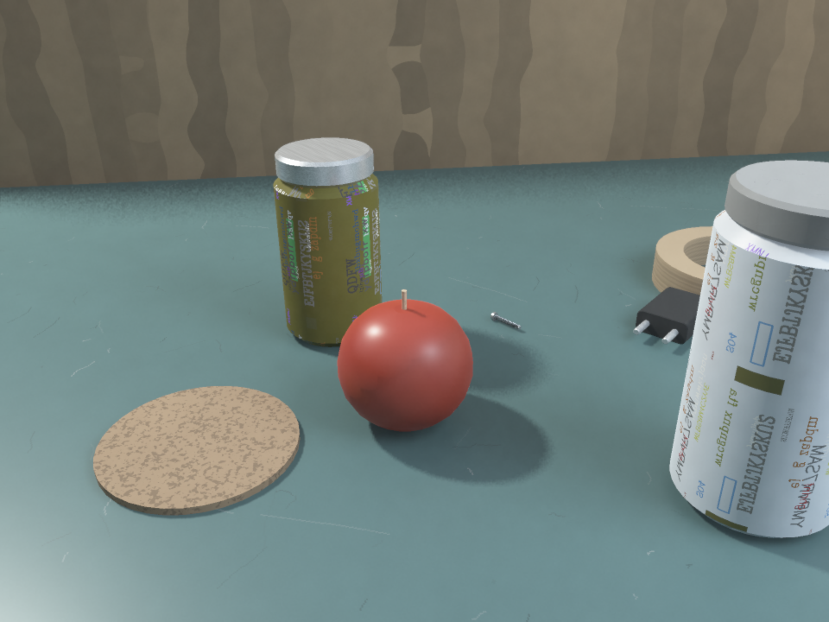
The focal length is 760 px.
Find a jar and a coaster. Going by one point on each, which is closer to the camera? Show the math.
Jar: at (327, 236), depth ≈ 44.2 cm
Coaster: at (196, 450), depth ≈ 38.3 cm
Depths: 38.3 < 44.2
Closer: coaster
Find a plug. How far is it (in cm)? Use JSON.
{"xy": [669, 316], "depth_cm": 48.2}
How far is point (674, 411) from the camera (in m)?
0.417
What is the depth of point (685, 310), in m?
0.490
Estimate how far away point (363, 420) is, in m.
0.412
